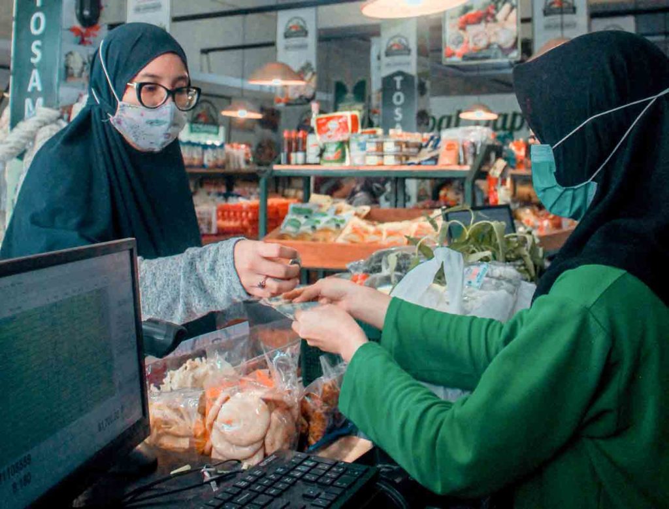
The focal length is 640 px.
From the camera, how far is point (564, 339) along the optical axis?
1.09 m

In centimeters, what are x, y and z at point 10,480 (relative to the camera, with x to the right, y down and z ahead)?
(-43, 30, 85)

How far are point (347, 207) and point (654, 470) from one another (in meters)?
3.49

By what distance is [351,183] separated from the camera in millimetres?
10633

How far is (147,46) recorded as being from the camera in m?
2.15

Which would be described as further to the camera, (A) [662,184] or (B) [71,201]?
(B) [71,201]

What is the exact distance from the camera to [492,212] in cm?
325

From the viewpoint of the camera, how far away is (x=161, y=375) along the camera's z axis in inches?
60.8

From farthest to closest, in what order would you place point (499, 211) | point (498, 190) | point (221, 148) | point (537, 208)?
point (221, 148), point (537, 208), point (498, 190), point (499, 211)

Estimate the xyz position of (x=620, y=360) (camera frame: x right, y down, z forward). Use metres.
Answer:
(0.49, 0.18, 1.11)

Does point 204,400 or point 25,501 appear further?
point 204,400

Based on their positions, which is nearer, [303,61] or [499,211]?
[499,211]

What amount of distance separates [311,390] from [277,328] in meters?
0.33

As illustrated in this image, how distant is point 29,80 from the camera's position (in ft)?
13.9

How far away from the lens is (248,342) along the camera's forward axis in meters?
1.67

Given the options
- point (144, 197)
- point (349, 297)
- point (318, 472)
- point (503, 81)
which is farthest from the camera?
point (503, 81)

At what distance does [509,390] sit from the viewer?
110 centimetres

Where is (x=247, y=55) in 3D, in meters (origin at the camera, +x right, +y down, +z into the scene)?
(-1.91, -4.39, 14.16)

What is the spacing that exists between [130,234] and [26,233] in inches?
13.4

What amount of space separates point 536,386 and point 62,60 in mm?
7059

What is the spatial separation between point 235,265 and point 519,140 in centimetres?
687

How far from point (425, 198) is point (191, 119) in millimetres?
4851

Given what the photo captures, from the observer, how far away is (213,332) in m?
1.69
